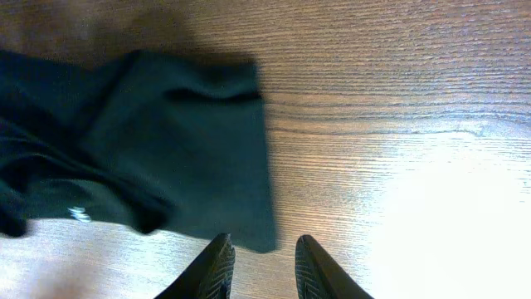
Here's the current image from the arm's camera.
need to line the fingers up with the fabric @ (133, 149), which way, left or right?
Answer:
The answer is left.
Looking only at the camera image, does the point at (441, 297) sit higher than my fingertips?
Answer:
No.
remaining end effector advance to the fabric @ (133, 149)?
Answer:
Approx. 14.1 centimeters.
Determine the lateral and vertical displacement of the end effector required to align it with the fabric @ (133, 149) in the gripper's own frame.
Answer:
It's 11.4 centimeters to the left and 2.8 centimeters down.
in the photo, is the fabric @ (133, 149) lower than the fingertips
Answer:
No.
